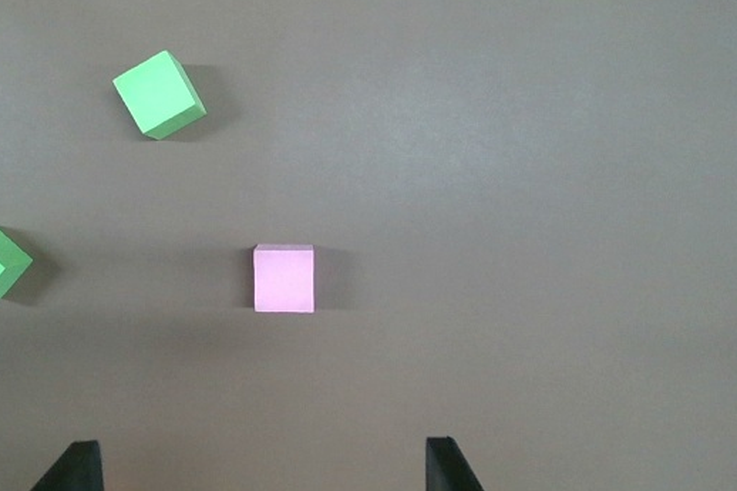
Question: If the green block @ (158,93) and the pink block @ (285,268) got mixed up and traded places, where would the pink block @ (285,268) sit relative to the green block @ (158,93) afterward, left or right?
Answer: Left.

Question: If you numbered the pink block @ (285,268) and the green block @ (158,93) from right to left, which would get number 1: the pink block @ (285,268) or the green block @ (158,93)?
Answer: The pink block.

Question: Suppose the image is rotated 180 degrees. Which of the pink block @ (285,268) or the green block @ (158,93) would end up nearer the top edge?
Answer: The pink block.

